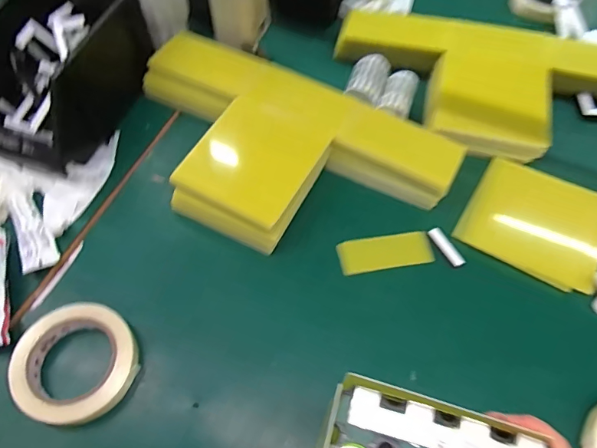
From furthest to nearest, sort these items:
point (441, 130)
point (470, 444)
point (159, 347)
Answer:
1. point (441, 130)
2. point (159, 347)
3. point (470, 444)

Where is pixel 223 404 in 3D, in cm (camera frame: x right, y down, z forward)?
(-7.2, 17.4, 40.1)

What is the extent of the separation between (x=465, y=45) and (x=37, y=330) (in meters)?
0.634

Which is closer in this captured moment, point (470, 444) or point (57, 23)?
point (470, 444)

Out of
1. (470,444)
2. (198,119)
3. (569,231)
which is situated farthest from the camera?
(198,119)

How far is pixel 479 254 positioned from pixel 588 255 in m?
0.116

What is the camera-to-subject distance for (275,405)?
0.401 meters

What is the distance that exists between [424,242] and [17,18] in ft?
1.859

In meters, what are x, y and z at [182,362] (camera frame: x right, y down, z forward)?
(-0.117, 0.140, 0.421)

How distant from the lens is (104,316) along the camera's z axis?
0.414m

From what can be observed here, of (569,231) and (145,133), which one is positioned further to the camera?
(145,133)

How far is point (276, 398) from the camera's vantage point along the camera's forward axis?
0.405 m

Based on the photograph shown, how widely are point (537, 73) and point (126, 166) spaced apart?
1.804 feet

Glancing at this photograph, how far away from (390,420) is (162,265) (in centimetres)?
31.5

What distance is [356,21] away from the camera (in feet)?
2.202

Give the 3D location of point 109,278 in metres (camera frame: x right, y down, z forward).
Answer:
(-0.210, 0.061, 0.473)

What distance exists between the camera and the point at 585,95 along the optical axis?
615 mm

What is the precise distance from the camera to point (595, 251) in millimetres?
490

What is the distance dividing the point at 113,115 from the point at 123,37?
0.095m

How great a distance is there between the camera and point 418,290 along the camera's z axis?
47.4 cm

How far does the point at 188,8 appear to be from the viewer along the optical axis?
0.641 metres

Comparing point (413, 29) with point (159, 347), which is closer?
point (159, 347)

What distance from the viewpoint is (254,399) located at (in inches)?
15.90
